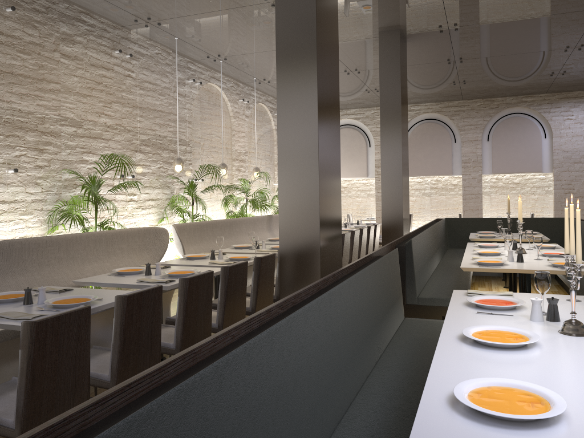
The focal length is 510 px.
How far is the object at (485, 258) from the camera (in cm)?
508.4
